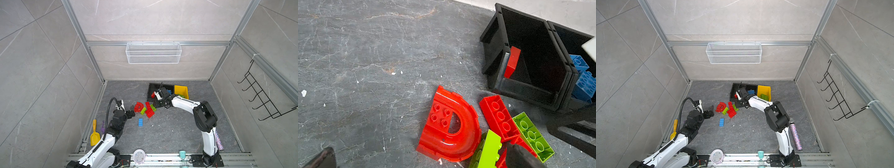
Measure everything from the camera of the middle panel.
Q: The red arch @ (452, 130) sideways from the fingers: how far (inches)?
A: Something like 1.8 inches right.
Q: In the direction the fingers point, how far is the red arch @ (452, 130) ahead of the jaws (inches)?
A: 5.0 inches along the approach axis.
